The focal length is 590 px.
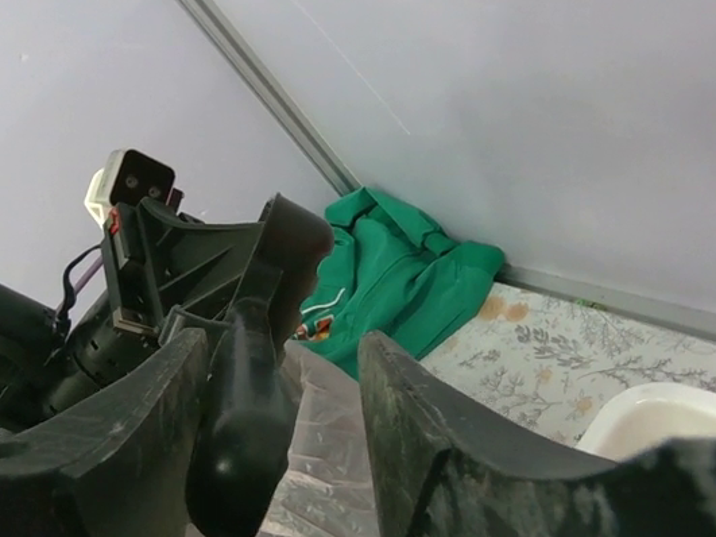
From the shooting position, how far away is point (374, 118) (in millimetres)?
738

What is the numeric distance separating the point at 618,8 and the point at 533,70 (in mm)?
99

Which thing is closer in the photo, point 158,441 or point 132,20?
point 158,441

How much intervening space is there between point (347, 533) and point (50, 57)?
2.149ft

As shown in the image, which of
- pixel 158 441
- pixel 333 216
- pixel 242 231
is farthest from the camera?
pixel 333 216

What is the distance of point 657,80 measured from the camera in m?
0.437

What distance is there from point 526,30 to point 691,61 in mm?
118

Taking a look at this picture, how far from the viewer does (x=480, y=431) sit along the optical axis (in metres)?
0.088

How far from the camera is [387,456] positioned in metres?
0.115

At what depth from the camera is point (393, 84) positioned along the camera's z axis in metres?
0.652

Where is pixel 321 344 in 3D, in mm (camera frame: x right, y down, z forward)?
(-55, 110, 843)

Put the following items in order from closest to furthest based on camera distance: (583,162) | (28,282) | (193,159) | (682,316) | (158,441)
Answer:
(158,441), (583,162), (682,316), (28,282), (193,159)

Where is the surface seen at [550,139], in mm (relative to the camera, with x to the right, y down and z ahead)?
(175, -119, 560)

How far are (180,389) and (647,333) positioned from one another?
1.999ft

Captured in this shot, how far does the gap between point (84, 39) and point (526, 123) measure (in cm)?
54.6

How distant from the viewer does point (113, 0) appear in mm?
714

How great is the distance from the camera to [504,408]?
658 millimetres

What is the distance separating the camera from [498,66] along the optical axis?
0.525 meters

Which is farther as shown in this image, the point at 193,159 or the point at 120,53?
the point at 193,159

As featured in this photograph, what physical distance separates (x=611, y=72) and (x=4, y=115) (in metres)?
0.659

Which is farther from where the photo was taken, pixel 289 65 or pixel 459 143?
pixel 289 65

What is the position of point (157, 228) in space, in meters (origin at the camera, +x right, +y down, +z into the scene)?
(-0.118, -0.023, 0.331)

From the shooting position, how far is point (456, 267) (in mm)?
823
